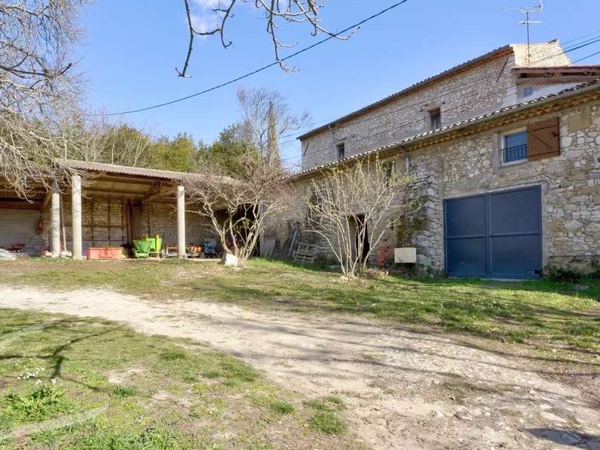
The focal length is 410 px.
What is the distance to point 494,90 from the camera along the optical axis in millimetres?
16736

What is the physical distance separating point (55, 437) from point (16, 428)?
0.99 feet

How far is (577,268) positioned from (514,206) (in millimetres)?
2153

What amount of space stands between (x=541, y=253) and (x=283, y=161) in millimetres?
15712

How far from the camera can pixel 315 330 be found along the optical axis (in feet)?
18.0

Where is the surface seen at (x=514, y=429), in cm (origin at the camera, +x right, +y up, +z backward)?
(143, -137, -279)

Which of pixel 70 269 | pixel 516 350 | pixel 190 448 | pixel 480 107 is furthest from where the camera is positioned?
pixel 480 107

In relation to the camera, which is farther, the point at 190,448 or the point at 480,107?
the point at 480,107

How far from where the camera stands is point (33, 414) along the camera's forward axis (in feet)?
8.51

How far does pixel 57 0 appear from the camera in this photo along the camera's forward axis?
23.4 feet

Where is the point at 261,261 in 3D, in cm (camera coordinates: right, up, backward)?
(-157, -147, -1650)

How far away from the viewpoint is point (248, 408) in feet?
9.58

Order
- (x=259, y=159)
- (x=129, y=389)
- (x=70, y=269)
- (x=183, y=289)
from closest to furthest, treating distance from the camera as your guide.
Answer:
(x=129, y=389)
(x=183, y=289)
(x=70, y=269)
(x=259, y=159)

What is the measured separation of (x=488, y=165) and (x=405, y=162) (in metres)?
2.77

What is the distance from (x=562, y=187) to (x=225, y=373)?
9.95 metres

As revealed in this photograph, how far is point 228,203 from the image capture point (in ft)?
48.6

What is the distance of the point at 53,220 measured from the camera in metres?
14.4

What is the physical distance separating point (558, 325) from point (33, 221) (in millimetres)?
20688

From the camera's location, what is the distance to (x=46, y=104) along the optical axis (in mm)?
5070

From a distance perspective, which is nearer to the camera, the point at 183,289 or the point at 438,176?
the point at 183,289

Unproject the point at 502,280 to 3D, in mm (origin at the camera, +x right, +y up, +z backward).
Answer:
(5343, -1498, -11172)

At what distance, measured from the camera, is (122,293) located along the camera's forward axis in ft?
26.5

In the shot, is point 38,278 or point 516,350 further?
point 38,278
